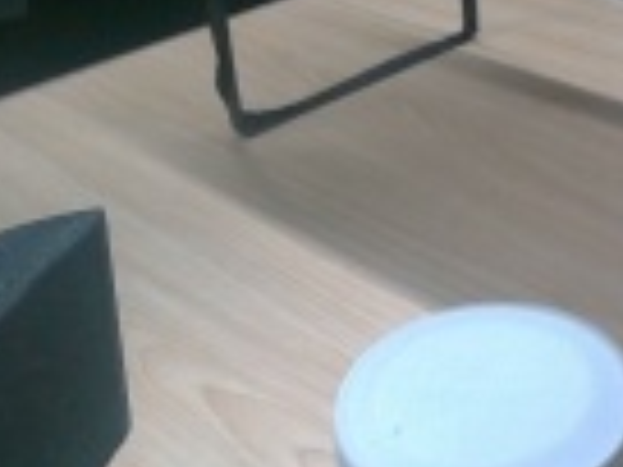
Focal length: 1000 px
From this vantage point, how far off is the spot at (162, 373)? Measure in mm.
498

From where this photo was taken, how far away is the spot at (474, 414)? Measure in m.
0.198

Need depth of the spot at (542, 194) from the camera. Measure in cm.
59.0

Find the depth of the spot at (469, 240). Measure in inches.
22.0

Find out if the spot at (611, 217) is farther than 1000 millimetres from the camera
no

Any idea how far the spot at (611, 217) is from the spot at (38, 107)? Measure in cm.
45.5

